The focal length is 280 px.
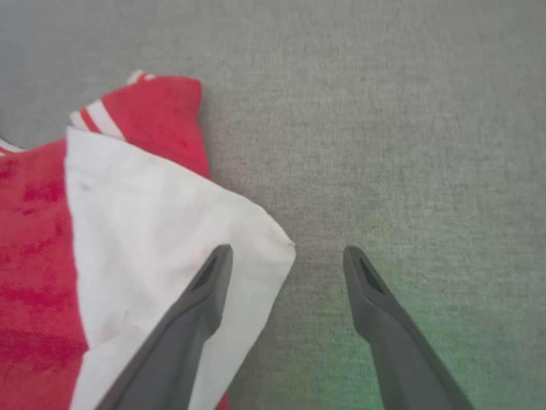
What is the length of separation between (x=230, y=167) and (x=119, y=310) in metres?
0.072

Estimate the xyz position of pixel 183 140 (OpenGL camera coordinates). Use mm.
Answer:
(-37, 27, -120)

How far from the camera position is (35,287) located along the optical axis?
0.398 ft

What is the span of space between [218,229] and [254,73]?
3.61 inches

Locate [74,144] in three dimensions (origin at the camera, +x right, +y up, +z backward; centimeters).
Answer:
(-7.7, 2.3, -11.1)

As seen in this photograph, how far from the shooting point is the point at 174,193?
103mm

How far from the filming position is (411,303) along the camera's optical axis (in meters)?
0.104

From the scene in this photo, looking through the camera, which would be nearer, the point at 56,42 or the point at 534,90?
the point at 534,90

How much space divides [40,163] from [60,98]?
0.055 metres

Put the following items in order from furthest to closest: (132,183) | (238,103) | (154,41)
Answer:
(154,41) > (238,103) > (132,183)

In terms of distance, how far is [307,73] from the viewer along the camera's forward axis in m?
0.145

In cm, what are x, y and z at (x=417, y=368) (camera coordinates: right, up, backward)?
(3.2, -3.6, -6.0)

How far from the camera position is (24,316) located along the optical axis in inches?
4.73

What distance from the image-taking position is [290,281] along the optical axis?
4.48 inches

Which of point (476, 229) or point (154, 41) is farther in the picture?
point (154, 41)

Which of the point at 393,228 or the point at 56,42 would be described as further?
the point at 56,42

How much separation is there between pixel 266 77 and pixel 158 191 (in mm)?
86

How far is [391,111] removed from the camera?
0.425ft

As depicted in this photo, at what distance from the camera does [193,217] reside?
0.104m

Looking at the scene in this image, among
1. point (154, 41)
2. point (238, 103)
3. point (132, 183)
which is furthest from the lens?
point (154, 41)

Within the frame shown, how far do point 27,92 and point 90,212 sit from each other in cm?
13.6

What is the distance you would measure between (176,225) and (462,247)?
0.359ft

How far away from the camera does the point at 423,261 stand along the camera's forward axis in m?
0.108
